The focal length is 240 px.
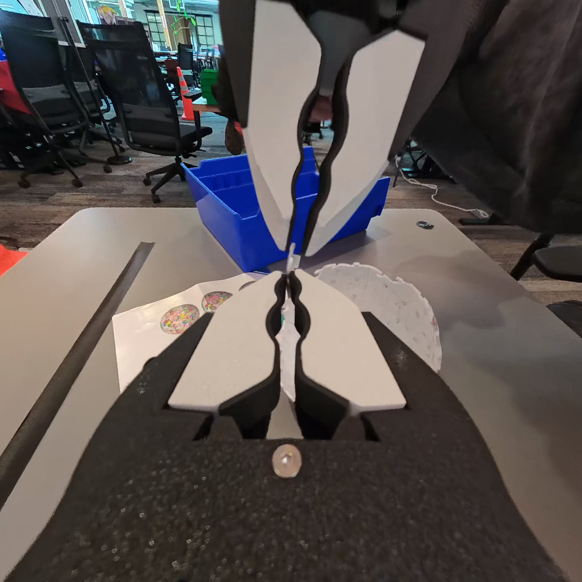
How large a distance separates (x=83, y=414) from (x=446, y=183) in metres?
3.379

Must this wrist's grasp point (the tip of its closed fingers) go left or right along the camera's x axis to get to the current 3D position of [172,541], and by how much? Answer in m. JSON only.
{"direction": "left", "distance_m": 0.018}

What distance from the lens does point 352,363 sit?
74 millimetres

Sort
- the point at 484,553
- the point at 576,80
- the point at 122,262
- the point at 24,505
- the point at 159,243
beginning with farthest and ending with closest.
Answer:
the point at 159,243, the point at 122,262, the point at 24,505, the point at 576,80, the point at 484,553

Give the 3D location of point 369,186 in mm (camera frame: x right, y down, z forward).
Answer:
(35, -47, 110)

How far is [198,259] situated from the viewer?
387mm

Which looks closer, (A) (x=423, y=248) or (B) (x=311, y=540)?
(B) (x=311, y=540)

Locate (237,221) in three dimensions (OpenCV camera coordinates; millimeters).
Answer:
(-64, -84, 294)

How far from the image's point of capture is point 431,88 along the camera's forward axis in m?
0.097

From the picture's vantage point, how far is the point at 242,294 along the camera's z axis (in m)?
0.105

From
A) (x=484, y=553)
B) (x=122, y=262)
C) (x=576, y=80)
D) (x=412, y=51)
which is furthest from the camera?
(x=122, y=262)

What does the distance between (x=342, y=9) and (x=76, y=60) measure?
3429 millimetres

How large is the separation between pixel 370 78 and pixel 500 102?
129mm

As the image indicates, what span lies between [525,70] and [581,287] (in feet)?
7.001

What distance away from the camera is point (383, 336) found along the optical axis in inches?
3.31

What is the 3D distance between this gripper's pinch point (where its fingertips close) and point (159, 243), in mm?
356

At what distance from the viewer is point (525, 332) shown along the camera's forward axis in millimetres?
307

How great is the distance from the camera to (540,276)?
5.019ft

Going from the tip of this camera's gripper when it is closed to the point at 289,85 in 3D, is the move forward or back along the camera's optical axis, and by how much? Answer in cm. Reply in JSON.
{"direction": "back", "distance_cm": 4.7}

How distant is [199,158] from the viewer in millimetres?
2827

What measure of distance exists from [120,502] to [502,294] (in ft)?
1.521

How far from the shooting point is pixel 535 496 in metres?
0.188

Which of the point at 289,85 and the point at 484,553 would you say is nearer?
the point at 484,553

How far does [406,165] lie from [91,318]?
3.578 m

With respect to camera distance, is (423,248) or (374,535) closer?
(374,535)

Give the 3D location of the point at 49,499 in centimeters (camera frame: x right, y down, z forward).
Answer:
(-17.2, 14.9, 17.5)

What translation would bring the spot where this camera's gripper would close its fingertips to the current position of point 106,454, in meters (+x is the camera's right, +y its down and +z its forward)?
(-0.039, 0.045, -0.090)
